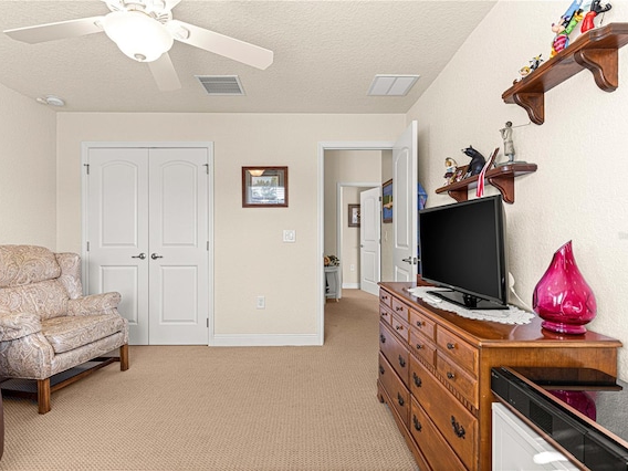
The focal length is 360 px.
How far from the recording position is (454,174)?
2.43 m

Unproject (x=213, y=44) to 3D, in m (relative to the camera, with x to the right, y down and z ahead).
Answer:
(-0.48, -0.91, 1.72)

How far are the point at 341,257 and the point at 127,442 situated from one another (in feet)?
17.1

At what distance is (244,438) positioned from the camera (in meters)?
2.07

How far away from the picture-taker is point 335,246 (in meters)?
6.79

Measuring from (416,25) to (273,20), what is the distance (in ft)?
2.79

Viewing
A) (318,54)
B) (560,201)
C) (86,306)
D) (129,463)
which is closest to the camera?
(560,201)

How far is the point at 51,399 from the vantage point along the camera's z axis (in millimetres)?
2517

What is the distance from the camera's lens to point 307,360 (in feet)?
10.9

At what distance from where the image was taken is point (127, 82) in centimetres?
296

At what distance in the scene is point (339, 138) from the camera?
384 cm

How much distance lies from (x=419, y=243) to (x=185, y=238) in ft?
7.97

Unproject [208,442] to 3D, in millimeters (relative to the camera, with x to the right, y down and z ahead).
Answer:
(-594, 1164, 2019)

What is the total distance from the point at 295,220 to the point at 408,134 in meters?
1.45

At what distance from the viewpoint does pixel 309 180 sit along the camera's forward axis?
3828mm

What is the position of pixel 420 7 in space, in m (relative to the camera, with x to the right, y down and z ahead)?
(0.58, -1.25, 2.00)

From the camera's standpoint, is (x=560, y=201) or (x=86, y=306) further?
(x=86, y=306)

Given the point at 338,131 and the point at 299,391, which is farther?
the point at 338,131

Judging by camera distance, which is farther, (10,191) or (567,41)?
(10,191)

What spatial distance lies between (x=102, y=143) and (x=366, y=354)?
3462 millimetres

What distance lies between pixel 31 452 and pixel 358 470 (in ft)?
5.72

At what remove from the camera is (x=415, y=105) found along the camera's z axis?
11.5 feet

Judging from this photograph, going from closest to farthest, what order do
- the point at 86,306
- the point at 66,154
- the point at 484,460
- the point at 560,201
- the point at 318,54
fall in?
the point at 484,460
the point at 560,201
the point at 318,54
the point at 86,306
the point at 66,154
